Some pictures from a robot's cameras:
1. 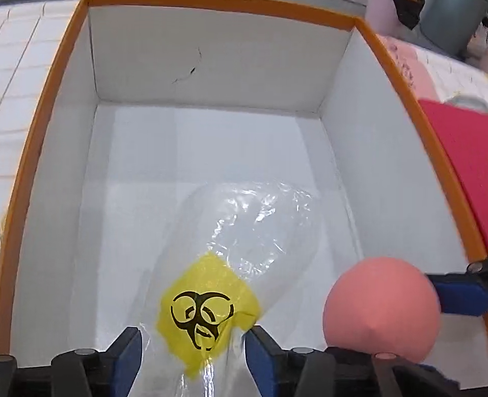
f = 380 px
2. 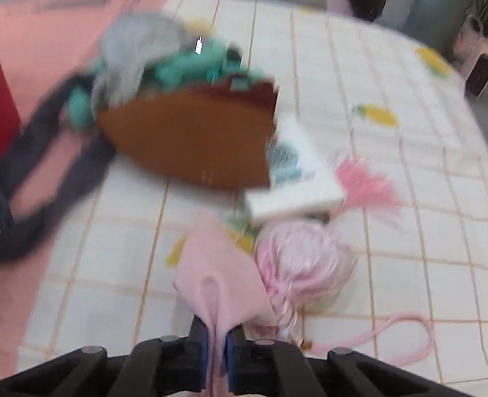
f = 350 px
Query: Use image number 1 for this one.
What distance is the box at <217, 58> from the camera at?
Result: Looks like 29.6 centimetres.
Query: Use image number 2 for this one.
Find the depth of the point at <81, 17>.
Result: Depth: 39.7 centimetres.
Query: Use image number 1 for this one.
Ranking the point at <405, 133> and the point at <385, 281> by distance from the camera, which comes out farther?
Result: I think the point at <405, 133>.
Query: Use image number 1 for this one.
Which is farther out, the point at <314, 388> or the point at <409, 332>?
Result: The more distant is the point at <409, 332>.
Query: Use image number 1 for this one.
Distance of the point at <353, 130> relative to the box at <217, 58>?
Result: It comes to 12.2 centimetres.
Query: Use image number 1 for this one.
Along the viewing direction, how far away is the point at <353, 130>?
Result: About 29.6 centimetres from the camera.
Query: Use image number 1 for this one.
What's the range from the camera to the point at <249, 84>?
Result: It's about 32.1 centimetres away.
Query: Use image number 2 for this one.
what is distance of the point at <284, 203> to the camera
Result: The point at <284, 203> sits about 23.4 centimetres away.
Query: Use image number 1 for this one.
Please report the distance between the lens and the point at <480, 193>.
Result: It's 19.1 centimetres away.
